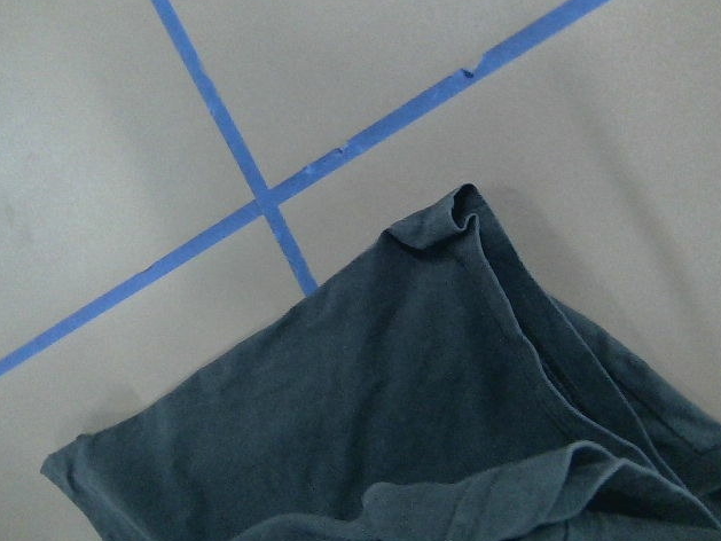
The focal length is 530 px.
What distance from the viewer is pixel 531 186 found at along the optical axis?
0.832 feet

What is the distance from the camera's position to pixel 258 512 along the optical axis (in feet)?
1.038

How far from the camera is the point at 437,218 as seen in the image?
0.852 feet

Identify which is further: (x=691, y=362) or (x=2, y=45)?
(x=2, y=45)

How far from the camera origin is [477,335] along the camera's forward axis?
10.35 inches

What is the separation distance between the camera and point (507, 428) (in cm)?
26.3

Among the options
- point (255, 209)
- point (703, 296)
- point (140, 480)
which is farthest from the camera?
point (140, 480)

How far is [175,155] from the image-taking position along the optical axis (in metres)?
0.312

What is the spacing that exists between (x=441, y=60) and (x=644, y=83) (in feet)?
0.303

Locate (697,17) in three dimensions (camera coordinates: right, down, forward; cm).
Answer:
(14.5, -10.9, 22.6)

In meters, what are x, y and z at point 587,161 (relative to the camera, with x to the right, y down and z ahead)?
(0.105, -0.051, 0.245)

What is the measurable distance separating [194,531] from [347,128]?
0.262m

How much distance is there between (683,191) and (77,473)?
1.267ft

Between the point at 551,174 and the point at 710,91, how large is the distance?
0.238 feet

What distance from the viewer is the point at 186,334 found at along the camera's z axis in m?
0.323

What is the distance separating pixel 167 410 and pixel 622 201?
0.921 feet

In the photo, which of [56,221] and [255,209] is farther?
[56,221]

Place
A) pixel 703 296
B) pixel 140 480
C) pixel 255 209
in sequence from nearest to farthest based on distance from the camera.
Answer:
pixel 703 296 → pixel 255 209 → pixel 140 480

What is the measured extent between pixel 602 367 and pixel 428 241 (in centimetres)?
10.0

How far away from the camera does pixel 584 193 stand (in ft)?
0.809

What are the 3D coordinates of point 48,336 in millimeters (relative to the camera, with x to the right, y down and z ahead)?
(-210, 44, 357)

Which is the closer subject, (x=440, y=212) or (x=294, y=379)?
(x=440, y=212)

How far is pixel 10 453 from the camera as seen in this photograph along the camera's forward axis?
0.382 m
